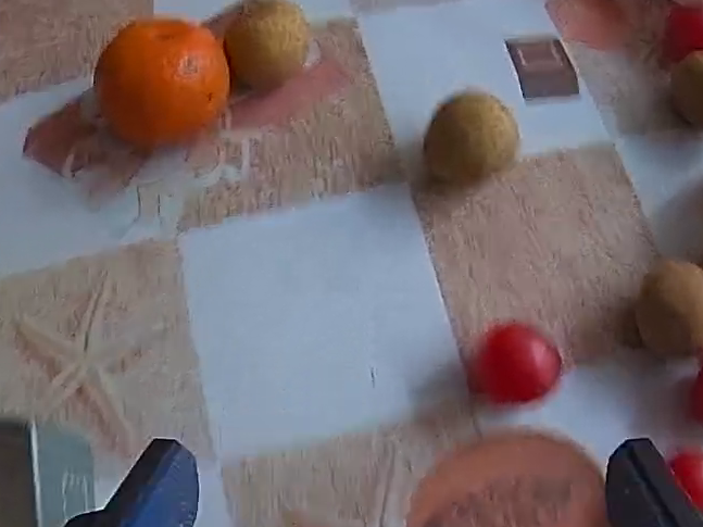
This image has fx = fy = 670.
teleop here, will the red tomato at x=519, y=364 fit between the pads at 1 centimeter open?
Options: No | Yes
No
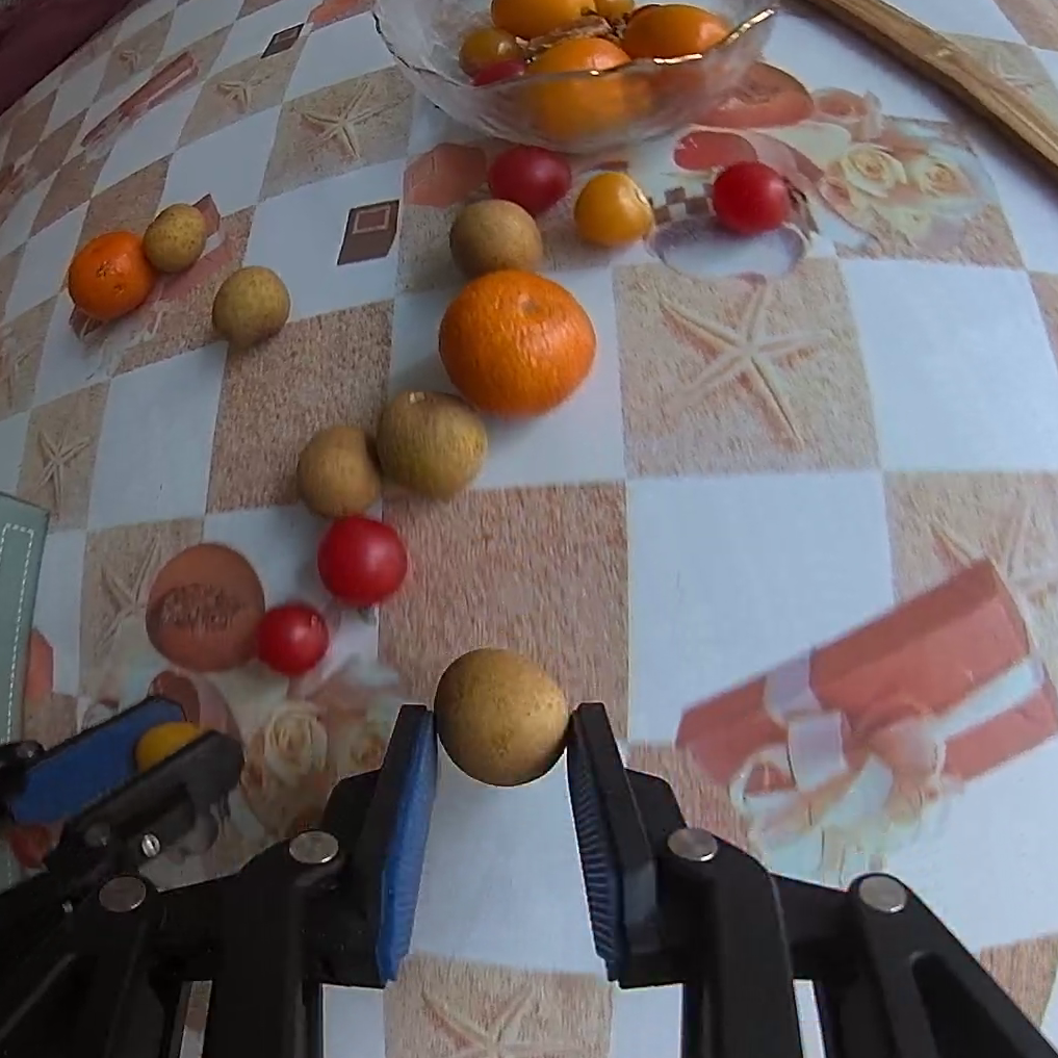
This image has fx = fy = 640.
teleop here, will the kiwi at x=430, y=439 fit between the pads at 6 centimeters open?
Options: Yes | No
Yes
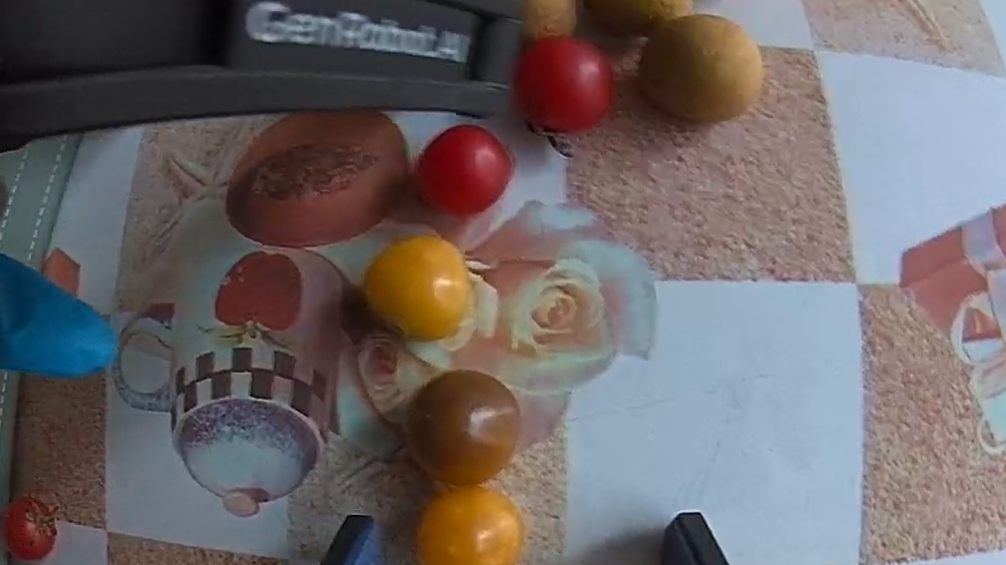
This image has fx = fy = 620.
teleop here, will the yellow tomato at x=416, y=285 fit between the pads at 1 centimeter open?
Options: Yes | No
No
